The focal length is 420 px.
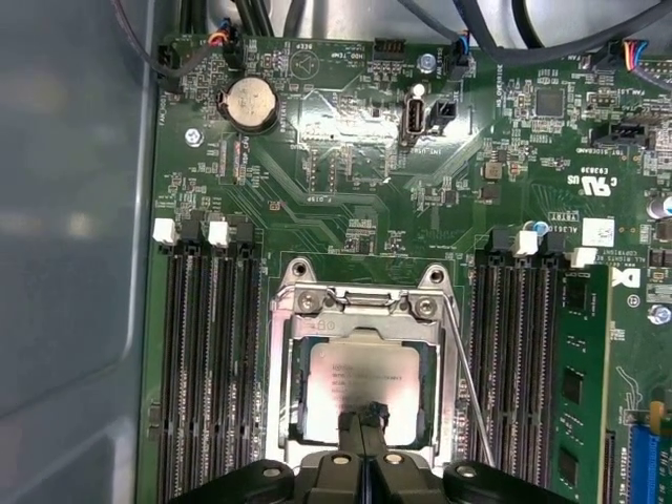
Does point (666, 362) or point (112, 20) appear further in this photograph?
point (666, 362)

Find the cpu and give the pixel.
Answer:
[362, 368]

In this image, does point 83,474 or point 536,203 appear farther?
point 536,203

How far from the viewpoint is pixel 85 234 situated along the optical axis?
0.13 meters

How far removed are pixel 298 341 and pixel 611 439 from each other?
13.0 cm

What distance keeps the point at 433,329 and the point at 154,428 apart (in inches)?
4.73

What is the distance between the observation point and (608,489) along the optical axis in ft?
0.54

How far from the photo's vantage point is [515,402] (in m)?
0.17

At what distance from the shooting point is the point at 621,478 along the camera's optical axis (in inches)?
6.70

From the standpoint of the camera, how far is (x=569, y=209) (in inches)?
6.76

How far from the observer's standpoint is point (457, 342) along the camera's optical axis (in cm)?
16.9

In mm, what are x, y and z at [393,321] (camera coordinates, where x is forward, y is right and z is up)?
(165, 23, -25)

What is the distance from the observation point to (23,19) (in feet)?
0.34

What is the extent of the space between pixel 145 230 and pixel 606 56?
0.20 meters

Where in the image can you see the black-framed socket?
[289, 368]

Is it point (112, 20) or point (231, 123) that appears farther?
point (231, 123)

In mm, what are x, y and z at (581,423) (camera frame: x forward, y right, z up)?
(148, 88, -60)

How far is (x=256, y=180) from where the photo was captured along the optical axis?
17.2cm

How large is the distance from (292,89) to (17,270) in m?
0.12
